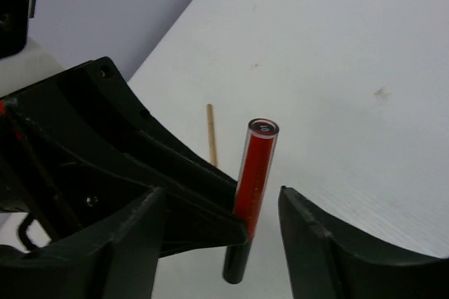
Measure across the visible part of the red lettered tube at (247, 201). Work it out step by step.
True size ≈ 1.2 cm
Endpoints: (235, 199), (260, 203)
Apparent size = √((260 - 235)² + (203 - 199)²) = 25 px
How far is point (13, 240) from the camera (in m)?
0.65
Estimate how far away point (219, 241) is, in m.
0.16
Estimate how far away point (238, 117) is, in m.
0.46
